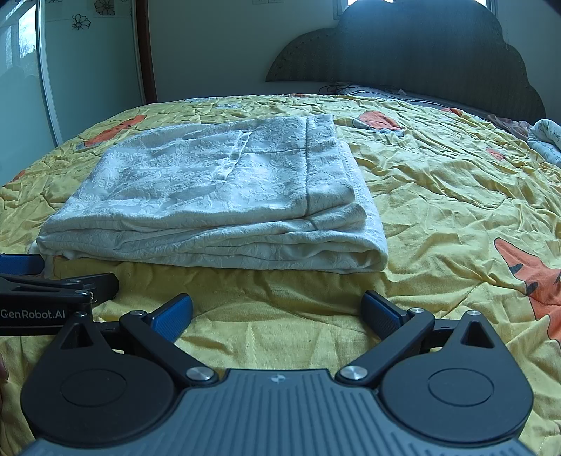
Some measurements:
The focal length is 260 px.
* **pixel x=470, y=130 vs pixel x=347, y=167 nearer:** Pixel x=347, y=167.
* **pixel x=272, y=121 vs pixel x=448, y=89 nearer:** Pixel x=272, y=121.
* **distance from camera to pixel x=254, y=66:** 129 cm.
* **estimated depth of pixel x=123, y=104:** 119 cm.
